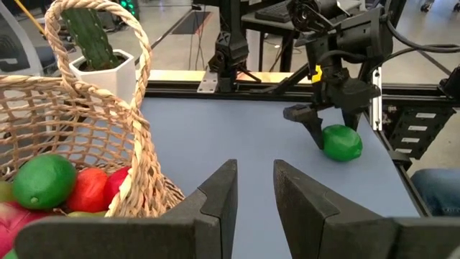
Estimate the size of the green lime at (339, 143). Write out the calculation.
True size ≈ 6.8 cm
Edges: (324, 143), (361, 143)
Size in the image = 361 - 324 = 37 px
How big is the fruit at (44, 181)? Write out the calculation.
True size ≈ 7.2 cm
Edges: (44, 154), (44, 208)
Size in the image = 208 - 154 = 54 px
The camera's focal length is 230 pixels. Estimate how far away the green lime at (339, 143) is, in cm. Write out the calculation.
Depth = focal length · true size / size in the image = 230 · 6.8 / 37 = 42.3 cm
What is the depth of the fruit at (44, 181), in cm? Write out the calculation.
Depth = focal length · true size / size in the image = 230 · 7.2 / 54 = 30.7 cm
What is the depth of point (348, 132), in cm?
44.9
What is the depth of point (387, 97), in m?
0.627
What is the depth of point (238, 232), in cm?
35.9
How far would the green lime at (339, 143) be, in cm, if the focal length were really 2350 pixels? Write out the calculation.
Depth = focal length · true size / size in the image = 2350 · 6.8 / 37 = 431.9 cm
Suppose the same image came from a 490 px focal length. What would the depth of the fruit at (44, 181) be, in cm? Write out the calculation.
Depth = focal length · true size / size in the image = 490 · 7.2 / 54 = 65.3 cm
